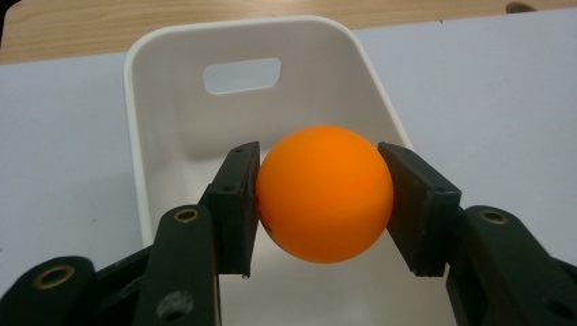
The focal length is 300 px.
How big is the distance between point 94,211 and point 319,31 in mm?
166

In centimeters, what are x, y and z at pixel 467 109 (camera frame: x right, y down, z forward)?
(15.5, -4.7, 25.5)

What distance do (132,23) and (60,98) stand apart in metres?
0.109

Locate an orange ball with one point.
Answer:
[324,192]

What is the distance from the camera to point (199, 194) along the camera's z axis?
0.189m

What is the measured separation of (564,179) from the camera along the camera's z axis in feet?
0.771

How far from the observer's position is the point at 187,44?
0.422 ft

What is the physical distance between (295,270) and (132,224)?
4.02 inches

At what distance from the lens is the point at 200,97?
157 millimetres

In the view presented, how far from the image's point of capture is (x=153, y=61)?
12.4 cm

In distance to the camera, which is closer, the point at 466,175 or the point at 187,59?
the point at 187,59

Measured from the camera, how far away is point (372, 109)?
128 millimetres

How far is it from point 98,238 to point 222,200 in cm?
13.9

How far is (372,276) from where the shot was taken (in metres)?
0.164

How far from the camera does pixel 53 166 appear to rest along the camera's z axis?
0.614ft

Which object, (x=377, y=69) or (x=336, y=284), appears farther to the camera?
(x=377, y=69)

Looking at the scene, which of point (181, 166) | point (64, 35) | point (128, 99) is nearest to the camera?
point (128, 99)

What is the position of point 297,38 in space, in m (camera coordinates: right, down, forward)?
(0.004, -0.060, 0.143)
